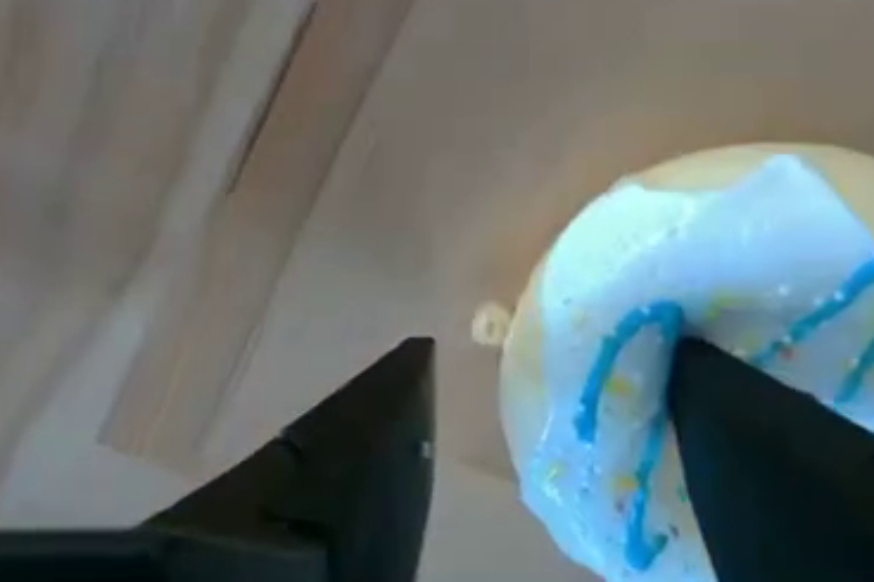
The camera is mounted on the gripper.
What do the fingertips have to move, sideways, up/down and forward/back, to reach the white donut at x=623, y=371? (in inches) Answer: Right by 0.3 inches, up by 0.2 inches, back by 0.3 inches.
